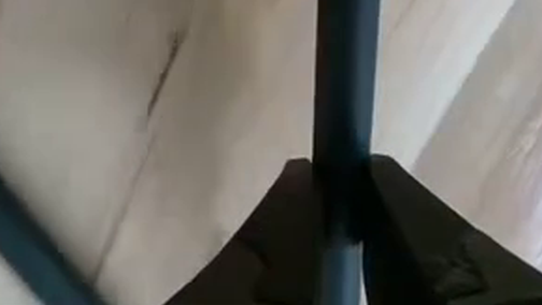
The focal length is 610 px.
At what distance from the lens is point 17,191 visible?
0.406 ft

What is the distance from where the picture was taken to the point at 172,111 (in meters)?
0.121

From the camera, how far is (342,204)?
0.097 metres

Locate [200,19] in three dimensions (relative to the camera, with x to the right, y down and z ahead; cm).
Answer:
(-1.3, -2.5, 11.4)

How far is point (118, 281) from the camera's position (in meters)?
0.137

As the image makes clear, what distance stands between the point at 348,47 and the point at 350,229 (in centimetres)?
2.7

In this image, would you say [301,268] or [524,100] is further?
[524,100]

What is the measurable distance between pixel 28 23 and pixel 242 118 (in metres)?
0.045

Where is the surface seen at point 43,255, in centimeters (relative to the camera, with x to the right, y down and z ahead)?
(-4.6, 2.1, 12.7)

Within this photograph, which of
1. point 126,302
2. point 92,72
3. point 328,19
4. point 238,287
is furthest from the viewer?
point 126,302

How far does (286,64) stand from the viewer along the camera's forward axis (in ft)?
0.395

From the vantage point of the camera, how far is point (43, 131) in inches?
4.68

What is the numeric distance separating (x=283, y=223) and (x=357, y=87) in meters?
0.027

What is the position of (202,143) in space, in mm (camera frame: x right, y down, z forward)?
(-14, -2, 125)

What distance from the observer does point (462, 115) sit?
0.132m

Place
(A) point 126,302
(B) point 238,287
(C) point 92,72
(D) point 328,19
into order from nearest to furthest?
(B) point 238,287
(D) point 328,19
(C) point 92,72
(A) point 126,302

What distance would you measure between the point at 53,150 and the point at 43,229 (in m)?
0.018

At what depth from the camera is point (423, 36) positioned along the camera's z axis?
0.401ft

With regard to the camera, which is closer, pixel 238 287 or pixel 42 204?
pixel 238 287

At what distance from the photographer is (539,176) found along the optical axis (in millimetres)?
143

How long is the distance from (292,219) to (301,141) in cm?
5.0

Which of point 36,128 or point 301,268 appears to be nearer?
point 301,268

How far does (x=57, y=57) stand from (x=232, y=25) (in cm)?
3.4
